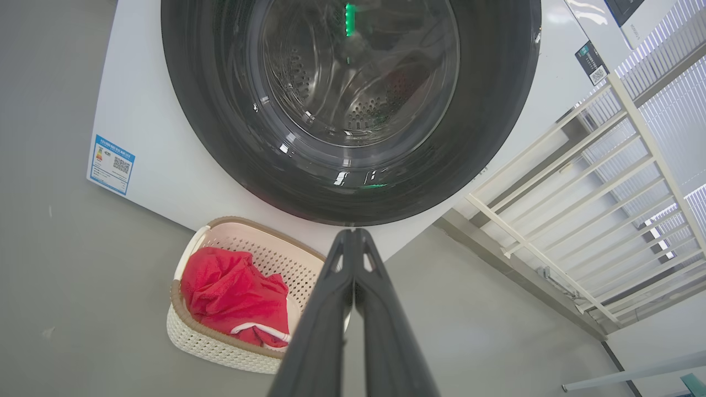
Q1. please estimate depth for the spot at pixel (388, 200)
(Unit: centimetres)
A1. 48 centimetres

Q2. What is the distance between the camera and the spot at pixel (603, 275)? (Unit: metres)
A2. 2.18 metres

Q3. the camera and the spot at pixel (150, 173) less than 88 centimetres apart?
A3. Yep

